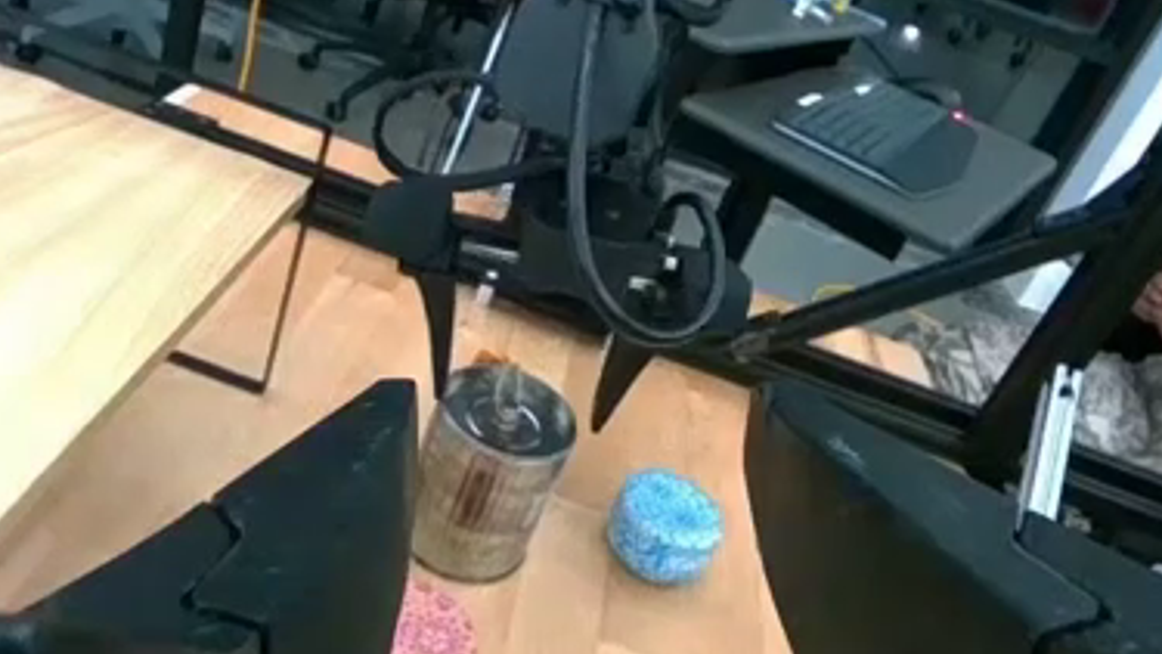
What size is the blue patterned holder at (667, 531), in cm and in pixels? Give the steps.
True size ~ 6.3 cm
Edges: (639, 578), (688, 481)
Size in pixels = sqrt((688 - 639)**2 + (578 - 481)**2) = 109 px
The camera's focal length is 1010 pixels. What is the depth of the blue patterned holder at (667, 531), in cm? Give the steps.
Depth = focal length * true size / size in pixels = 1010 * 6.3 / 109 = 58.4 cm
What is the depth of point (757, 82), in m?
1.308
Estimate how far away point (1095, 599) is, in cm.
6.1
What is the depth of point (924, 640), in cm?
7.0
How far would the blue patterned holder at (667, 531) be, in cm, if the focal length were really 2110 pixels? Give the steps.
Depth = focal length * true size / size in pixels = 2110 * 6.3 / 109 = 122.0 cm
